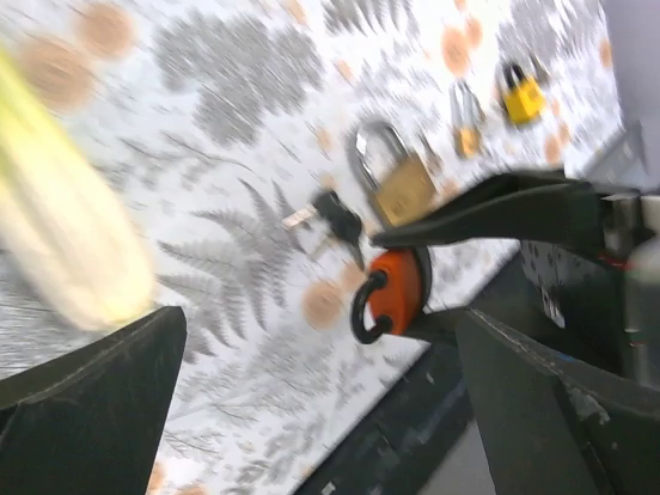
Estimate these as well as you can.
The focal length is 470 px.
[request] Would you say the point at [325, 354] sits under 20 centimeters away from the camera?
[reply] No
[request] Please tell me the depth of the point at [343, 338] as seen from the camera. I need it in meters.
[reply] Around 0.396 meters
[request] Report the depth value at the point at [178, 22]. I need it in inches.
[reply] Around 11.7 inches
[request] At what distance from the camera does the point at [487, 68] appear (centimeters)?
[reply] Around 51.0 centimeters
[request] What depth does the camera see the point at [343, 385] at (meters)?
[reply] Around 0.398 meters
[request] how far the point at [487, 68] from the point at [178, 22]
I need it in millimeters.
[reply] Around 343 millimeters
